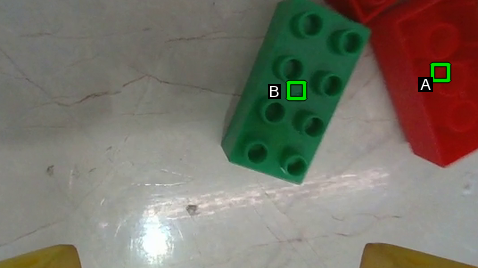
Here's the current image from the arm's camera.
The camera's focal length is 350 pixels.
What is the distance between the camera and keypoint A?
About 5.1 inches from the camera.

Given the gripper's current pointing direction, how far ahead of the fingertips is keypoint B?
Approx. 2.1 inches.

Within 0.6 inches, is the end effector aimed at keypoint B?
Nope.

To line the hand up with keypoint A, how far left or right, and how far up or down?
Adjust 3.3 inches right and 1.4 inches up.

